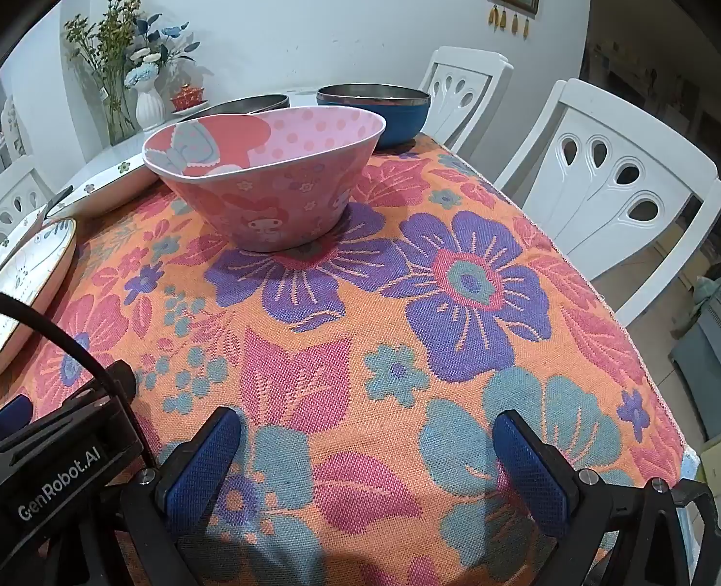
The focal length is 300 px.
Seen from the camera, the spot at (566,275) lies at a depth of 6 inches.
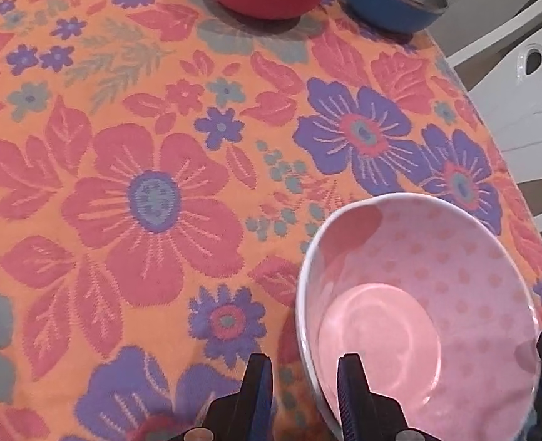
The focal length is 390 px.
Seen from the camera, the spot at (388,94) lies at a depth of 12 inches.
